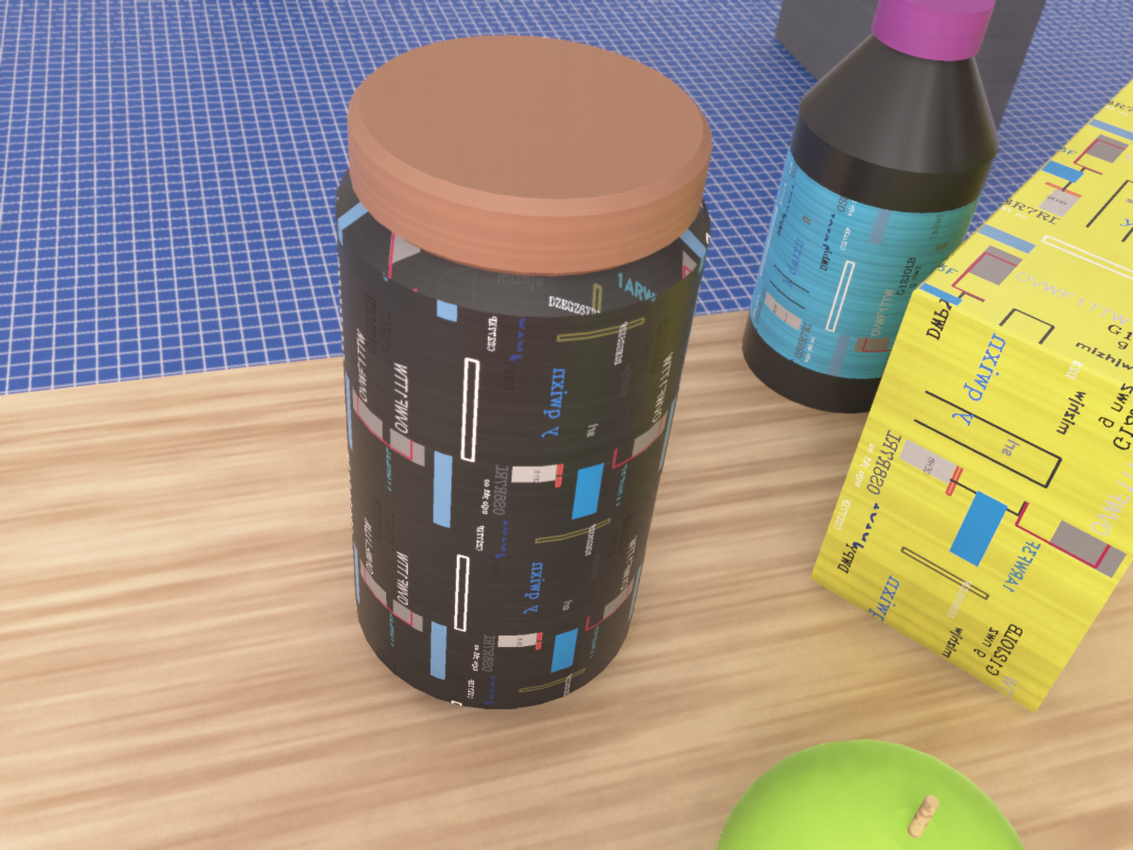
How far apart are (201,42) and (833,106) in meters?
1.845

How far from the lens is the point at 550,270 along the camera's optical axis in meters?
0.191

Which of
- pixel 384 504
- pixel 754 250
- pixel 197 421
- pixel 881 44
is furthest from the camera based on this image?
pixel 754 250

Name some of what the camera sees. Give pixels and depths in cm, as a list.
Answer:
- jar [512,352]: 19.9 cm

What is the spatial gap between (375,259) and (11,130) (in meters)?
1.709

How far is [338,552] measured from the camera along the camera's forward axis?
31.0cm

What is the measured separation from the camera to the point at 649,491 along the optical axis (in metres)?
0.247

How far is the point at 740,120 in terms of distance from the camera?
190.4 cm

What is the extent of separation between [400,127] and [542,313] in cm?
4.1

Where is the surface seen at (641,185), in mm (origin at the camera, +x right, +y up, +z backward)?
(12, 40, -190)

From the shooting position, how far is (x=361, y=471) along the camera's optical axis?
0.242 metres

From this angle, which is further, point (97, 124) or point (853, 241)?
point (97, 124)

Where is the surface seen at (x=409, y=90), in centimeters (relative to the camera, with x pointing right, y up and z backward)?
(-2.9, 6.1, -20.8)

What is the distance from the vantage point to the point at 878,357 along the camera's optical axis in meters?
0.359

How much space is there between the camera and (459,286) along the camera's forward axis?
194mm

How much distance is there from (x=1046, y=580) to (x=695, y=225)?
128 mm

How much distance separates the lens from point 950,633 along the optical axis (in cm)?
29.5

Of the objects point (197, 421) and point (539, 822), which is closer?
point (539, 822)
